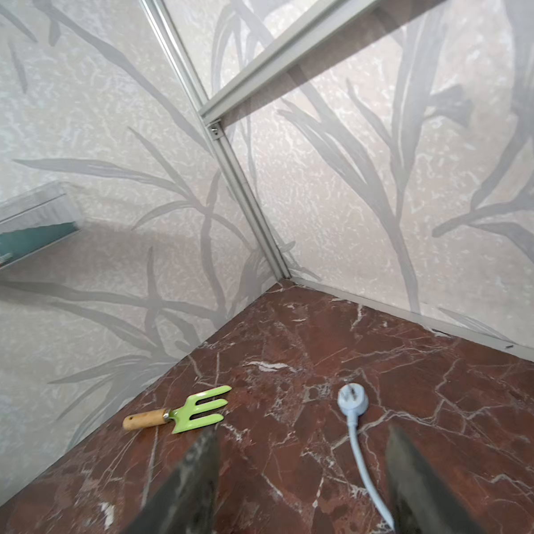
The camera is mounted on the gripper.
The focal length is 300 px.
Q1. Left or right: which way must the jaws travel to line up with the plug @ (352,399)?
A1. Right.

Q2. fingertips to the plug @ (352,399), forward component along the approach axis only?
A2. Around 212 mm.

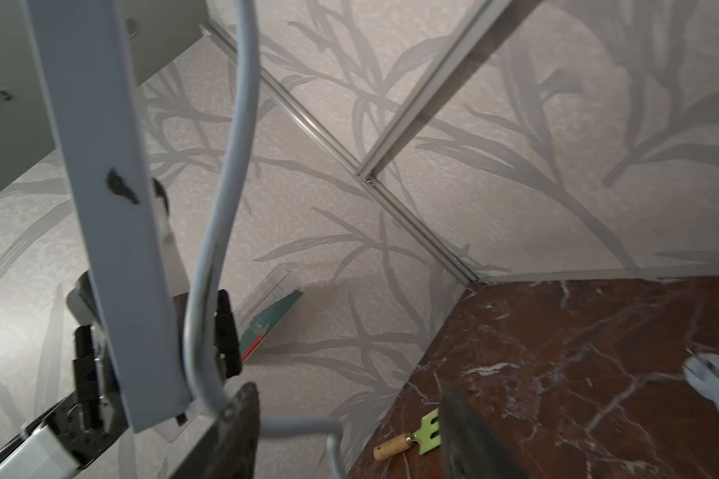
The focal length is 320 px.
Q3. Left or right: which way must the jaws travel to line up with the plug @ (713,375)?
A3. Right.

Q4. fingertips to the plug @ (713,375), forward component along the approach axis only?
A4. Around 136 mm.

